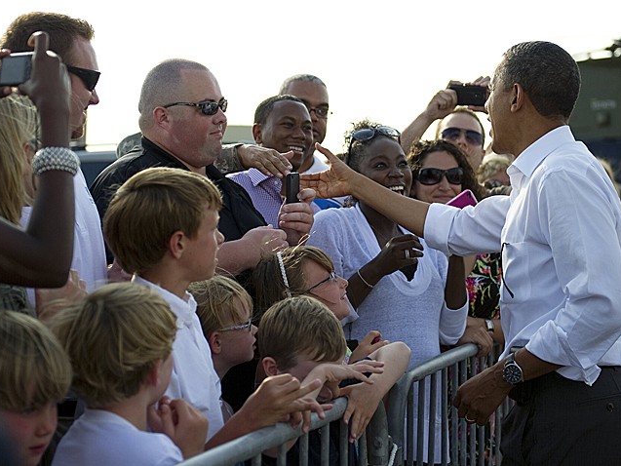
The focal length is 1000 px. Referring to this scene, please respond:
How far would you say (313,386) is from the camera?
2.87 metres

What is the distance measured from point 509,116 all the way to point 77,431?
2184 millimetres

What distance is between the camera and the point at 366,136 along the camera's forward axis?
5.09m

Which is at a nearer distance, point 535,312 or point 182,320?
point 182,320

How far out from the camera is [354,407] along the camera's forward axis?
3.27m

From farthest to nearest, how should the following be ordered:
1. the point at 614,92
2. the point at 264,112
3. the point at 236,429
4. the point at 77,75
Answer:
the point at 614,92
the point at 264,112
the point at 77,75
the point at 236,429

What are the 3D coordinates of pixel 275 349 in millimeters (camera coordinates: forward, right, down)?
(3273, -115, 381)

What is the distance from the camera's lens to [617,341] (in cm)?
369

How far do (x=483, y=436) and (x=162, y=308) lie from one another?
266cm

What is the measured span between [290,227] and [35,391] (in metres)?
2.01

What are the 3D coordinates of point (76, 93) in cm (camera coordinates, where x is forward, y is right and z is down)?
(351, -82, -49)

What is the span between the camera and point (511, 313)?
377cm

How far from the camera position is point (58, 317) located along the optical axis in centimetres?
247

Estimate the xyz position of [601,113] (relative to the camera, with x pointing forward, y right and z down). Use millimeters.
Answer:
(30564, 8853, -3640)

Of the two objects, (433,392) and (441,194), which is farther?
(441,194)

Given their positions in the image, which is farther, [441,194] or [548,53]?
[441,194]

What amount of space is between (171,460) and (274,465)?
2.44 feet

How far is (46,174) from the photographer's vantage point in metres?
2.23

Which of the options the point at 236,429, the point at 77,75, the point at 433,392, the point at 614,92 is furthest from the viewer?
the point at 614,92

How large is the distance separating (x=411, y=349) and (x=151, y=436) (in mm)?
2231

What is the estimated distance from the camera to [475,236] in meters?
4.31

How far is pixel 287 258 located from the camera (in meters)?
3.86

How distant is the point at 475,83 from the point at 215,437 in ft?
12.0
